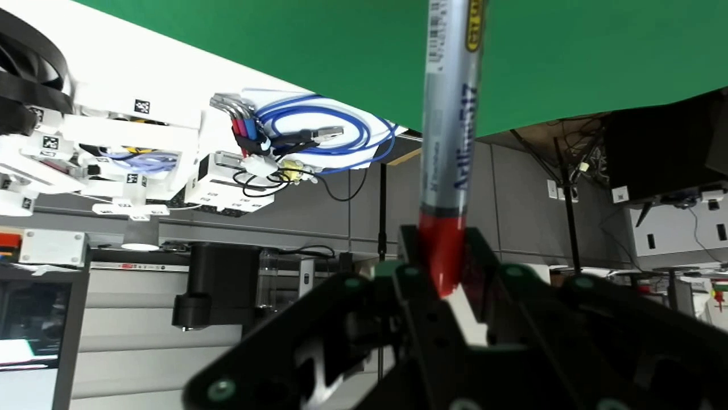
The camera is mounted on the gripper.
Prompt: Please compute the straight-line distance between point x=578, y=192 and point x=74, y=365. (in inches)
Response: ~108.6 inches

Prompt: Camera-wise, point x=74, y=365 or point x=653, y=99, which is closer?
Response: Point x=653, y=99

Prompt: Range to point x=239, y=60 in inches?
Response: ~19.2 inches

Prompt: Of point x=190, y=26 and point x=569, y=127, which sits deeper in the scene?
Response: Point x=569, y=127

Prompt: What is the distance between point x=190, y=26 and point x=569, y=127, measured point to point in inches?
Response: ~97.0 inches

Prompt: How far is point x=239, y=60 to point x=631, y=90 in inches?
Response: ~19.3 inches

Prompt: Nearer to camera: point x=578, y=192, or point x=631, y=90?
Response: Point x=631, y=90

